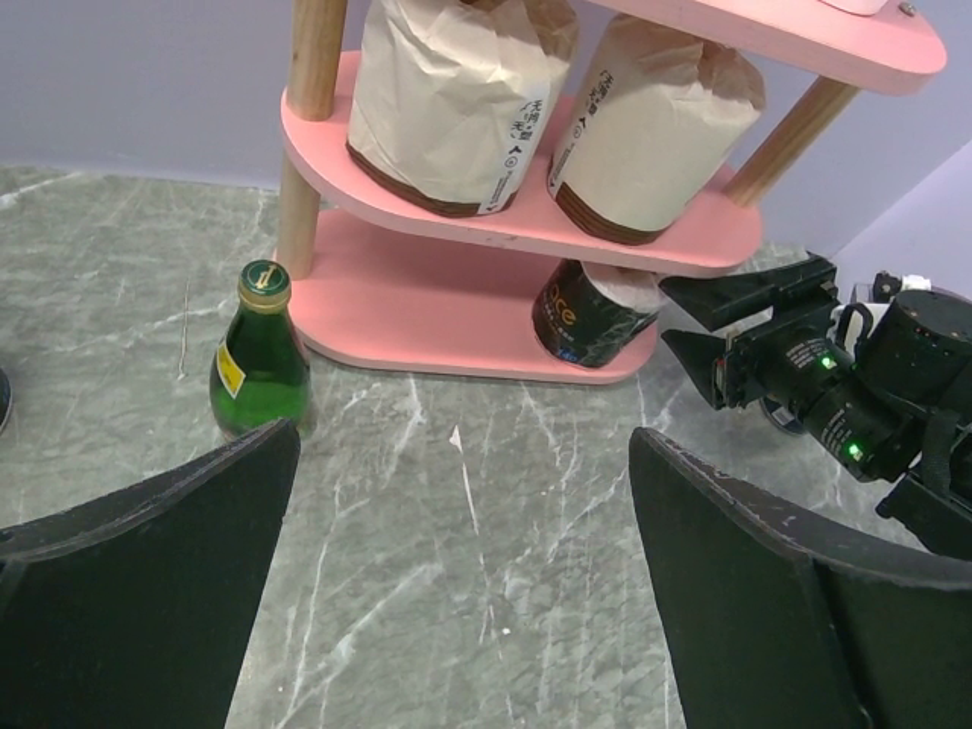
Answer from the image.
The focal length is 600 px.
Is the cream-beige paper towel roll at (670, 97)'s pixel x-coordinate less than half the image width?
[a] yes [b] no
[b]
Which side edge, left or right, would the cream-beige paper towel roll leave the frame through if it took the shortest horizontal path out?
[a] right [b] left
[a]
